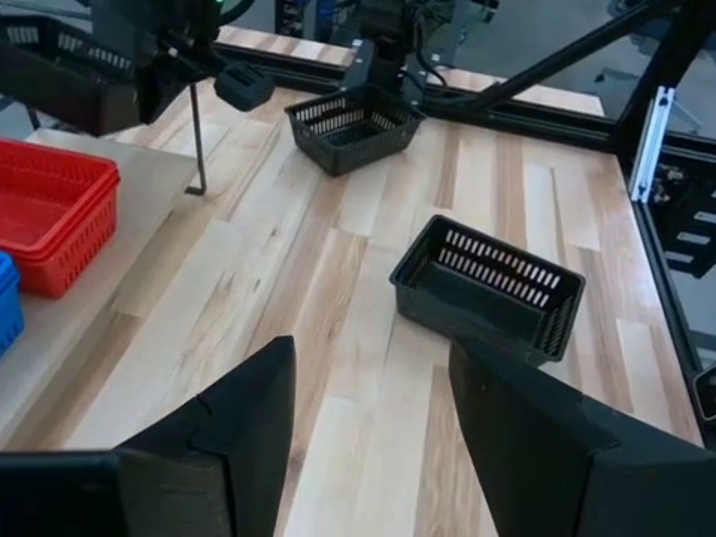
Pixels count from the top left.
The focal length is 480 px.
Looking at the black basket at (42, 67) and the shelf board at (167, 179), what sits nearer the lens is the black basket.
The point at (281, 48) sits 84.9 centimetres from the camera.
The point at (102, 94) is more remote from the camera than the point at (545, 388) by 29.6 centimetres.
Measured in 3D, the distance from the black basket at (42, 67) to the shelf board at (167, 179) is 15.8 centimetres.
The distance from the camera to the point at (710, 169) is 75.2 centimetres.
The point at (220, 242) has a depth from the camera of 51.4 centimetres.
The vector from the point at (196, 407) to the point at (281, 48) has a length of 88.8 centimetres.
